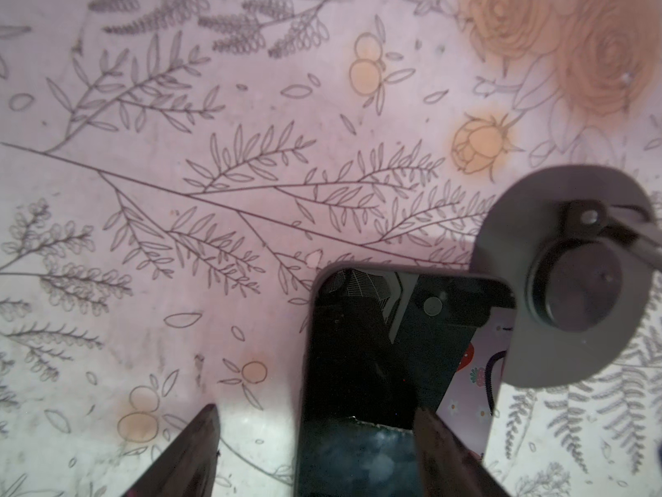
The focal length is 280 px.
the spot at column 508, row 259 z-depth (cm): 10.6
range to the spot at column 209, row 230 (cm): 8.7
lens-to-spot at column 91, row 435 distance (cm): 8.7
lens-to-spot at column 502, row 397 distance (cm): 11.6
